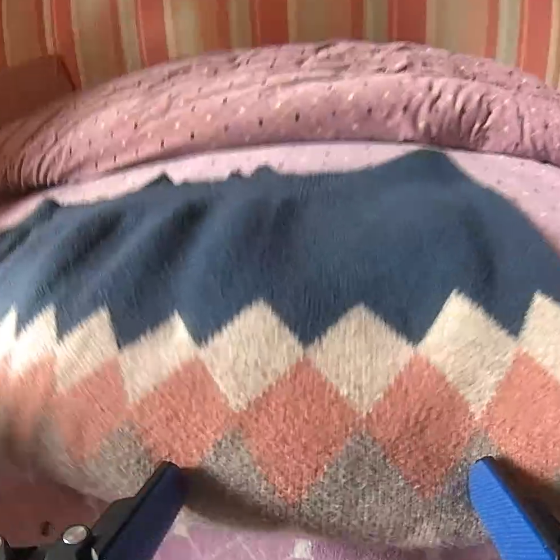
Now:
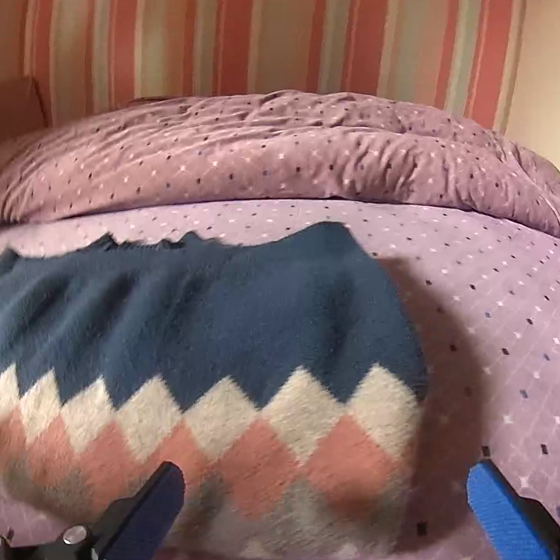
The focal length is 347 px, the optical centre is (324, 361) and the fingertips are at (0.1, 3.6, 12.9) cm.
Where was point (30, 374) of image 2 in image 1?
[74, 316]
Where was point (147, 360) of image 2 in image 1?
[241, 287]
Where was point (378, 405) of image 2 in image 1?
[555, 338]
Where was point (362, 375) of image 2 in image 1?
[527, 304]
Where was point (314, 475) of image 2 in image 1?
[495, 429]
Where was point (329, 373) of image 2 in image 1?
[490, 299]
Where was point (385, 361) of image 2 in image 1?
[546, 289]
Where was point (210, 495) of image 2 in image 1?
[358, 463]
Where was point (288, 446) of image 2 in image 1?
[461, 393]
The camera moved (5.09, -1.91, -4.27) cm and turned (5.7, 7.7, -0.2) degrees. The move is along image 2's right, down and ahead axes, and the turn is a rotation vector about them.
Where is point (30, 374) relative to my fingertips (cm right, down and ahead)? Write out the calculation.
Same point in image 1: (74, 316)
Lens distortion: too large to triangulate
Estimated depth ≈ 17.8 cm
Right of the camera ≈ -20.8 cm
Down from the camera ≈ 0.9 cm
Offset = (right, down, depth) - fingertips = (-20.8, 0.9, 17.8) - (0.1, 3.6, 12.9) = (-20.9, -2.7, 4.9) cm
Between the fingers? no
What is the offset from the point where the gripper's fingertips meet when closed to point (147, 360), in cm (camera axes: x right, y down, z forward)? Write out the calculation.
Same point in image 1: (241, 287)
Lens distortion: too large to triangulate
Estimated depth ≈ 20.1 cm
Right of the camera ≈ -11.4 cm
Down from the camera ≈ 0.0 cm
Offset = (right, down, depth) - fingertips = (-11.4, 0.0, 20.1) - (0.1, 3.6, 12.9) = (-11.5, -3.6, 7.2) cm
Between the fingers? no
